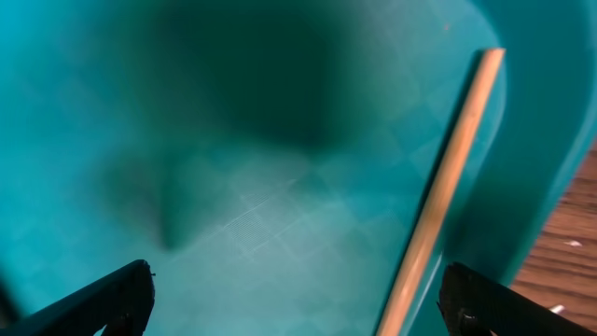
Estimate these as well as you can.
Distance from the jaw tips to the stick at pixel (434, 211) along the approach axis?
0.012 m

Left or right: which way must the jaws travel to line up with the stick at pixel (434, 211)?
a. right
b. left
a

